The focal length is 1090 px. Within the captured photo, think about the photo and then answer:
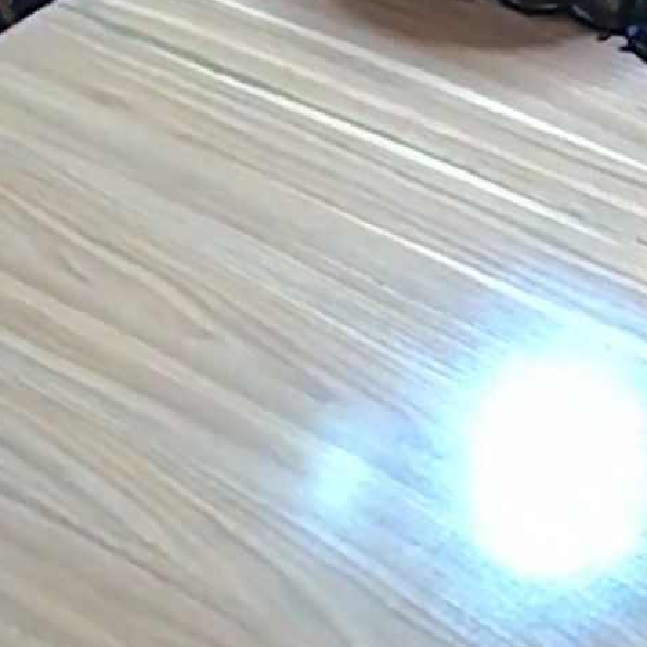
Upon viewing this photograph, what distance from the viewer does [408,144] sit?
0.886m

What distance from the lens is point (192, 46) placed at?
3.175ft

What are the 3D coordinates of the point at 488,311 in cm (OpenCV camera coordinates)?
(11.6, -0.8, 75.5)

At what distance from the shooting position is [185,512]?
65.5 cm

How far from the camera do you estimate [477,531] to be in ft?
2.098

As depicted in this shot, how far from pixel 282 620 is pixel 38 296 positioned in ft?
0.981

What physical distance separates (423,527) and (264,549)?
9.2 centimetres

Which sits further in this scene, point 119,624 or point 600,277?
point 600,277

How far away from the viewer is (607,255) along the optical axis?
2.589 ft

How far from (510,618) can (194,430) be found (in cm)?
22.7

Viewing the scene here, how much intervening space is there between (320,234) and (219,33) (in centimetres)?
26.7

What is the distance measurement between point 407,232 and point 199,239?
0.496 feet

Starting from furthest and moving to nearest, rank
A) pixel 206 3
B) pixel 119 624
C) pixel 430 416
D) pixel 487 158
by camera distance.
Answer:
1. pixel 206 3
2. pixel 487 158
3. pixel 430 416
4. pixel 119 624

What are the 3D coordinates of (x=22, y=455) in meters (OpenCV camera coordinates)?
(-0.178, 0.079, 0.687)

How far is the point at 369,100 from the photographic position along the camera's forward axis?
0.928 m

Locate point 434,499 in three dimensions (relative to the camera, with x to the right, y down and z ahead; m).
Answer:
(0.068, 0.106, 0.655)

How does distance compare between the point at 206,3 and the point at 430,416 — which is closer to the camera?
the point at 430,416

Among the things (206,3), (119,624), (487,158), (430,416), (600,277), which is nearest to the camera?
(119,624)

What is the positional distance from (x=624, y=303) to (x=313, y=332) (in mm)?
222

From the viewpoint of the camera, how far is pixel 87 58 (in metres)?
0.950

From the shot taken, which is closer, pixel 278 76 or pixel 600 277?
pixel 600 277

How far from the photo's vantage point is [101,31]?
979 millimetres

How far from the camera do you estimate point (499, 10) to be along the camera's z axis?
3.332ft
